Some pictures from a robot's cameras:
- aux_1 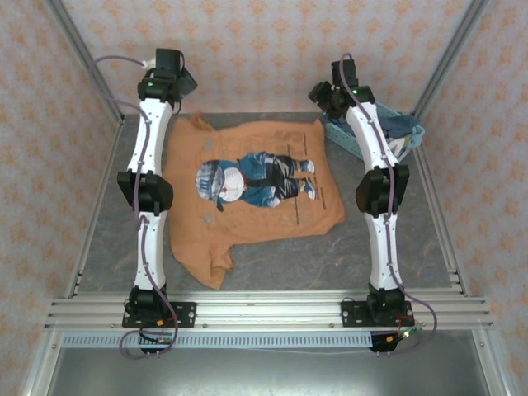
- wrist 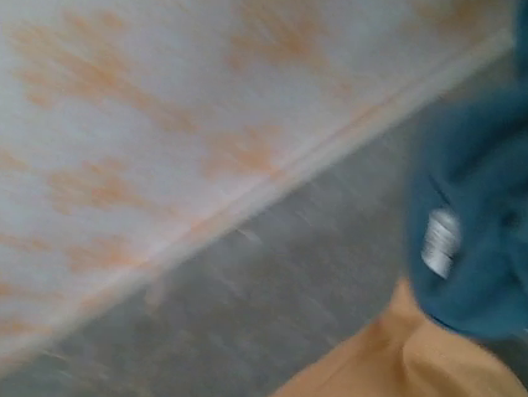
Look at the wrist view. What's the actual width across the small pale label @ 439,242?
1.1 cm
